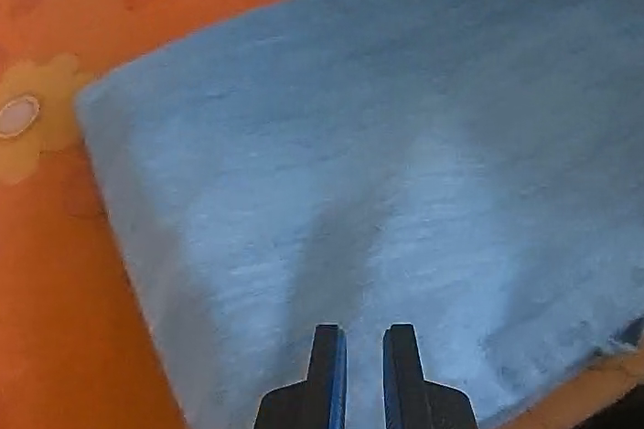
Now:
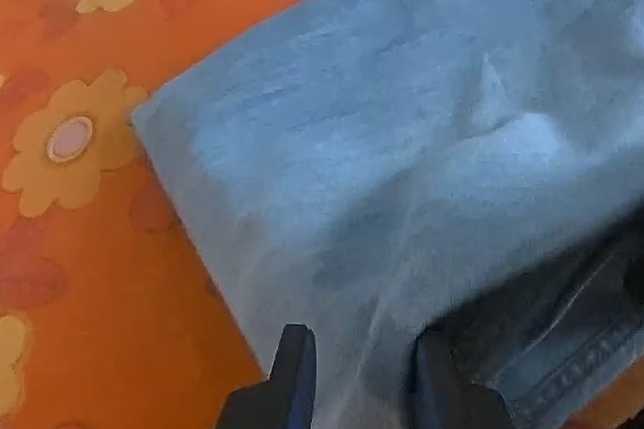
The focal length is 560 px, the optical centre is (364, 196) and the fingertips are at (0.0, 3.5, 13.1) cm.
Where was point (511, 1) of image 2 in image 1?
[465, 31]
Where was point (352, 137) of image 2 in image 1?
[289, 146]
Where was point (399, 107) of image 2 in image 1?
[339, 121]
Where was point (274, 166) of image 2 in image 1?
[208, 167]
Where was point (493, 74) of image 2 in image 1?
[436, 99]
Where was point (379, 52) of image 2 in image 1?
[326, 66]
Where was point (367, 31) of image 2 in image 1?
[318, 45]
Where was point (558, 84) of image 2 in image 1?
[499, 115]
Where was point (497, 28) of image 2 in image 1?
[446, 56]
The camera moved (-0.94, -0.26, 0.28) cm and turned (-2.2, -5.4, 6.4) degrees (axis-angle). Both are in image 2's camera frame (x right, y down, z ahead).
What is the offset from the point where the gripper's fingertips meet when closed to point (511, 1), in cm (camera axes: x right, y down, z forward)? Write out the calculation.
Match in image 1: (465, 31)
Lens distortion: too large to triangulate
Depth ≈ 27.7 cm
Right of the camera ≈ 7.8 cm
Down from the camera ≈ -10.3 cm
From the fingertips = (right, down, depth) − fingertips = (7.8, -10.3, 27.7) − (0.0, 3.5, 13.1) = (7.8, -13.8, 14.6) cm
Between the fingers? no
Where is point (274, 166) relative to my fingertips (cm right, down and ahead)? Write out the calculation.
Match in image 1: (208, 167)
Lens distortion: too large to triangulate
Depth ≈ 22.3 cm
Right of the camera = (x − centre x) × depth / focal length = (274 − 364) × 22.3 / 560 = -3.6 cm
Down from the camera = (y − centre y) × depth / focal length = (166 − 196) × 22.3 / 560 = -1.2 cm
From the fingertips = (right, down, depth) − fingertips = (-3.6, -1.2, 22.3) − (0.0, 3.5, 13.1) = (-3.6, -4.7, 9.2) cm
Between the fingers? no
